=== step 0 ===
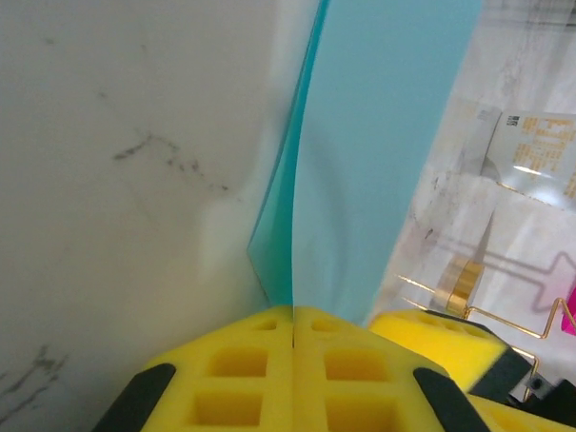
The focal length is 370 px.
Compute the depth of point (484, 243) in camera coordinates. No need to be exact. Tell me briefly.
Around 61 centimetres.

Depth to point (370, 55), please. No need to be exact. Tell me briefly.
About 10 centimetres.

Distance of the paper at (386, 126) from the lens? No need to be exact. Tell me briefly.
That's 12 centimetres.

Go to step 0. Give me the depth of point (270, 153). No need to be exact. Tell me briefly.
Depth: 8 centimetres.

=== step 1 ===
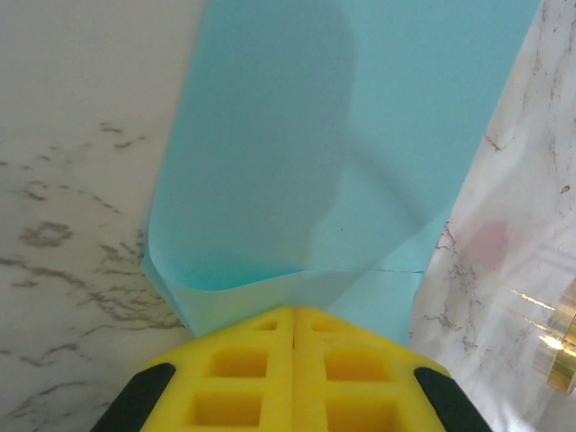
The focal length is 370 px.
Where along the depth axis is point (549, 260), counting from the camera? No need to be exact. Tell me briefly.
That's 25 centimetres.

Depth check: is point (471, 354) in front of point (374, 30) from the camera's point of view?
no

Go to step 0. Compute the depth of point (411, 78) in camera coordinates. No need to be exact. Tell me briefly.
13 centimetres.

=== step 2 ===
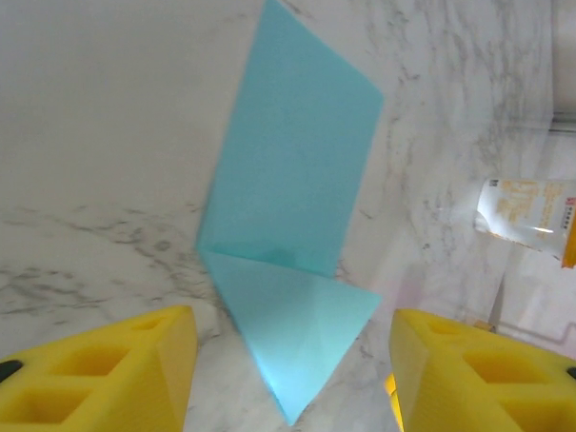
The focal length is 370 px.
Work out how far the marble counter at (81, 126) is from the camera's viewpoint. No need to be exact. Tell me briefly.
10 centimetres, roughly.

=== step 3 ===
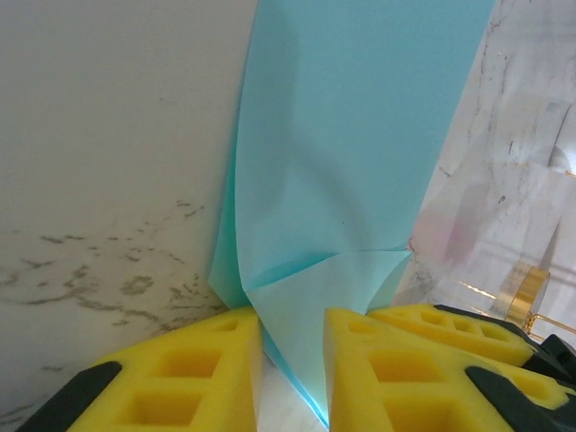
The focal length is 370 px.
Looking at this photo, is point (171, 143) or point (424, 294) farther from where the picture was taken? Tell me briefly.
That's point (424, 294).

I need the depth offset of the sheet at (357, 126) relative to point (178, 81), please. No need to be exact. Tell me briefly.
Approximately 4 centimetres.

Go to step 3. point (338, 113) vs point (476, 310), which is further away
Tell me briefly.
The farther one is point (476, 310).

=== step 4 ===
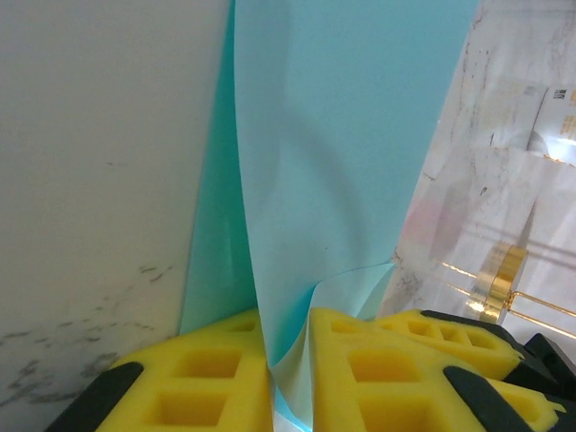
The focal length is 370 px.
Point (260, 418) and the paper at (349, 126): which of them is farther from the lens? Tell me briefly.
The paper at (349, 126).

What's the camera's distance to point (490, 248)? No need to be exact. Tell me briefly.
Its depth is about 37 centimetres.

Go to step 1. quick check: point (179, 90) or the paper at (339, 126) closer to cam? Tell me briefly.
The closer one is point (179, 90).

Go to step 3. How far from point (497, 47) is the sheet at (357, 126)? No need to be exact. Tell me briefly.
Around 10 centimetres, point to point.

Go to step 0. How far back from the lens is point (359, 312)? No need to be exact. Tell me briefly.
That's 16 centimetres.

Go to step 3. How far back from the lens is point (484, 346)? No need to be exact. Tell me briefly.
Estimated at 14 centimetres.

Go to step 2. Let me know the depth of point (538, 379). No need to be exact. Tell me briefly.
Around 6 centimetres.

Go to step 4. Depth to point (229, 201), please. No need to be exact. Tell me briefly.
7 centimetres.

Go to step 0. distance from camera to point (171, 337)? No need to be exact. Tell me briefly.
Its depth is about 7 centimetres.

